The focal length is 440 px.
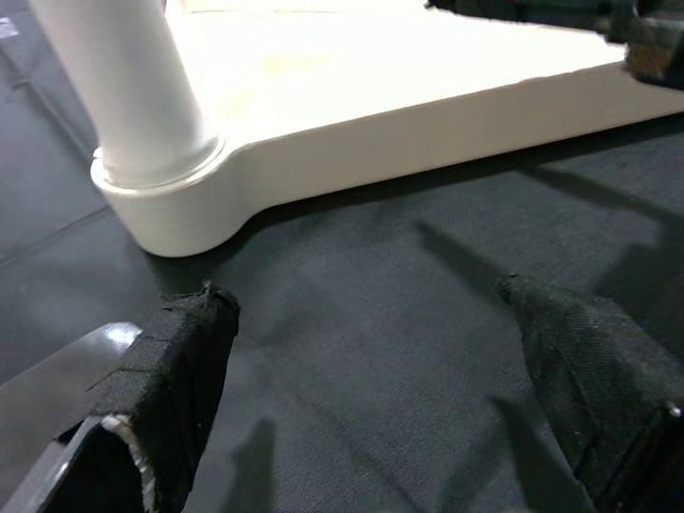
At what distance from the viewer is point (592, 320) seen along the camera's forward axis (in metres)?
0.075

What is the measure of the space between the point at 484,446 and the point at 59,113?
1.032 ft

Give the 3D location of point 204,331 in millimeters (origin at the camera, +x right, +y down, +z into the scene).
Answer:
(-26, 14, 81)

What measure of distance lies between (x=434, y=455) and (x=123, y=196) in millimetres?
143

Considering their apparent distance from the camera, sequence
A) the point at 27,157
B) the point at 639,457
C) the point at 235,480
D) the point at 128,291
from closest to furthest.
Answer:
the point at 639,457, the point at 235,480, the point at 128,291, the point at 27,157

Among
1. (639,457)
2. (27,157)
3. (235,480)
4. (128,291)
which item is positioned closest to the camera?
(639,457)

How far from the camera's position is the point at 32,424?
0.478 feet

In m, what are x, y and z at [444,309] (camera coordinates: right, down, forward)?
(0.037, 0.019, 0.162)

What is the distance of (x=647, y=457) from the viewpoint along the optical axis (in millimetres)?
61

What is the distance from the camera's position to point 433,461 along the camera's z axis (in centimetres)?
12.7

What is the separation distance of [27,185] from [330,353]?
7.83 inches

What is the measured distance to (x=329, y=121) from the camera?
0.181m

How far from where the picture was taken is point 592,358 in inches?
2.81

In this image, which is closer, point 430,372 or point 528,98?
point 430,372

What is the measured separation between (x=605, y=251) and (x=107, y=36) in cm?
19.2

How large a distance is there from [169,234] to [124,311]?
0.117 ft

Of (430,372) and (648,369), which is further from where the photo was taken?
(430,372)

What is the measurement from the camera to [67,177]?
0.236 m

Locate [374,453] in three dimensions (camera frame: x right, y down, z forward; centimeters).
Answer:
(0.9, 5.8, 13.0)

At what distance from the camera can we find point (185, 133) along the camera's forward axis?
0.515 feet

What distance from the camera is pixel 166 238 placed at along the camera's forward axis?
7.01 inches

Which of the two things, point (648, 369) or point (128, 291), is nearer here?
point (648, 369)

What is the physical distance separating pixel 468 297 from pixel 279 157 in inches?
3.77
